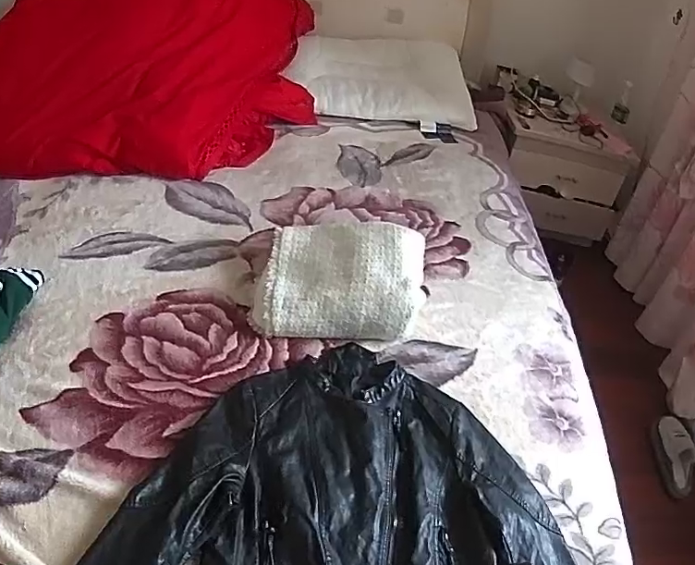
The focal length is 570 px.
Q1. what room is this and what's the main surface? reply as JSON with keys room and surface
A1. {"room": "bedroom", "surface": "bed"}

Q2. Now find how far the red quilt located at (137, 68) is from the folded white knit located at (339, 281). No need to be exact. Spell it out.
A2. eight hundred five millimetres

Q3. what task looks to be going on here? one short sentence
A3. Clothes seem to be getting laid out or folded.

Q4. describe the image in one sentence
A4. A black leather-look jacket and a folded white knit item lie on a bed with a floral blanket, with a red cloth and a white pillow near the headboard and a cluttered nightstand to the right.

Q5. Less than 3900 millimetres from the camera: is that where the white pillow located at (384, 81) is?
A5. yes

